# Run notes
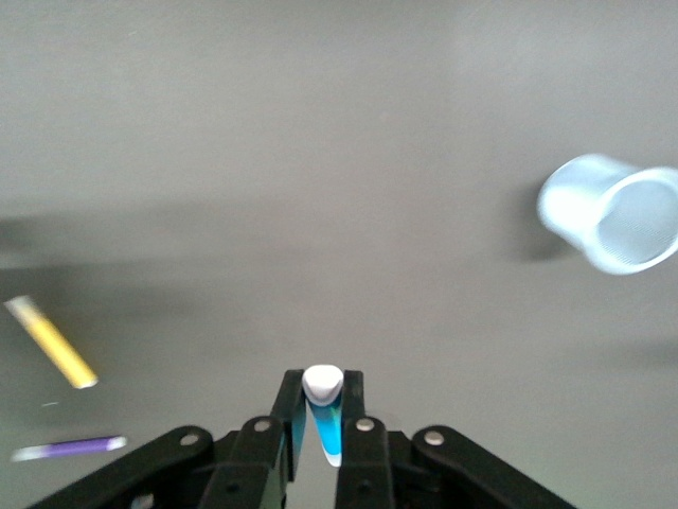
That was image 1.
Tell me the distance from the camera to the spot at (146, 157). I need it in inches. 16.0 inches
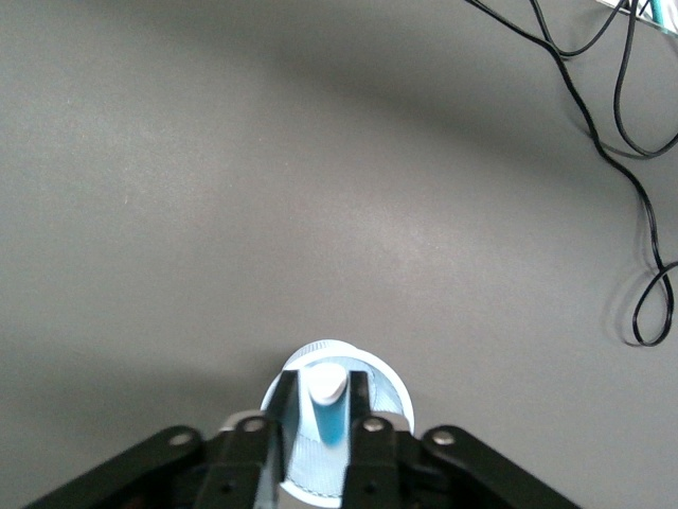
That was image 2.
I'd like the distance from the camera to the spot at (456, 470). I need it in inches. 3.9 inches
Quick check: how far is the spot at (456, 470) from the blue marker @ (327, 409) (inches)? 2.6 inches
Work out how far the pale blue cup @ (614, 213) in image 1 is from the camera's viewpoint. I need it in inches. 16.4 inches
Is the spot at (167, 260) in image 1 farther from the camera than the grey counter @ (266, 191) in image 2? yep
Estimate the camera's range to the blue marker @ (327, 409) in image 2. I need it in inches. 6.1 inches
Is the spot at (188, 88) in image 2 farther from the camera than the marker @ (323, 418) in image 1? yep
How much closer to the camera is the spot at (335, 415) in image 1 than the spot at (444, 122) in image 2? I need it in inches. 8.8 inches
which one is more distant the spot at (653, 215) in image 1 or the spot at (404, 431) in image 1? the spot at (404, 431) in image 1
